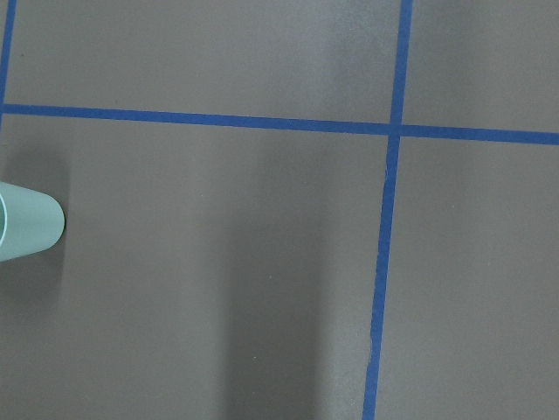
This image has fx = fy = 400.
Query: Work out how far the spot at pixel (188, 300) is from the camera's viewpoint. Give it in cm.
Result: Roughly 37.8 centimeters.
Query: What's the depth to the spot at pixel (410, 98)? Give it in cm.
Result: Roughly 35.2 centimeters.
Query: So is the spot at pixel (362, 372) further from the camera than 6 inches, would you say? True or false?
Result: True.
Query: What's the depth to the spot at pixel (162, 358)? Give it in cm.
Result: Roughly 38.0 centimeters.
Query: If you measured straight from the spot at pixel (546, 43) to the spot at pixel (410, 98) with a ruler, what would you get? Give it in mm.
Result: Roughly 118 millimeters.
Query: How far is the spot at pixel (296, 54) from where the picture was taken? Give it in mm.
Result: Roughly 369 millimeters.
